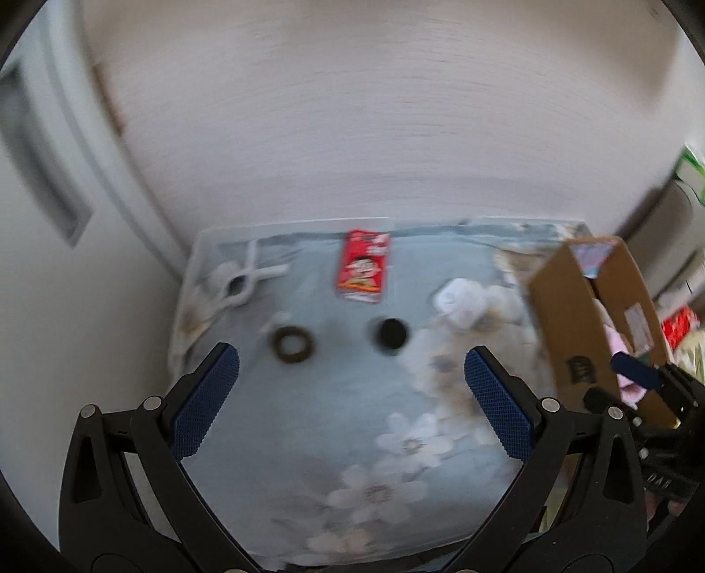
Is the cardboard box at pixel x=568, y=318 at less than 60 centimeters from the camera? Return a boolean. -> True
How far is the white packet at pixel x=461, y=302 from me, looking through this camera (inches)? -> It's about 12.2 inches away.
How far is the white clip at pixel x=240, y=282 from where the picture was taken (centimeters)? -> Maybe 33.2 centimeters.
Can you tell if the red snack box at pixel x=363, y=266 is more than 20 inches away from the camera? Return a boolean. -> False
